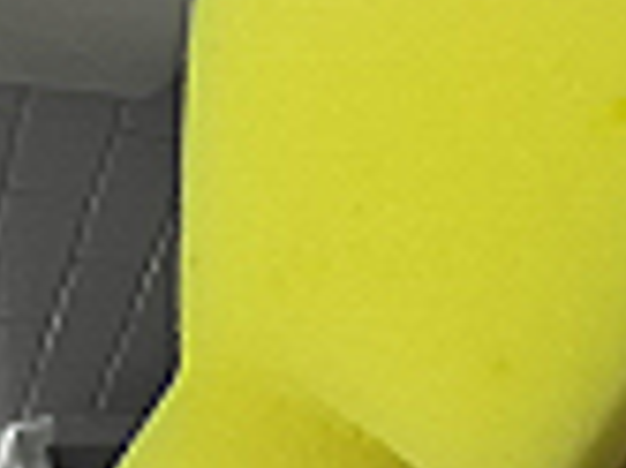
How far is the surface at <101, 139> from me, looking through this camera? Measure in mm.
=> Approx. 639mm
farther from camera: the surface at <101, 169> than the surface at <64, 366>? Answer yes or no.
=> No
From this vantage point, how far off is the surface at <56, 267>? Measure in mm.
=> Approx. 711mm
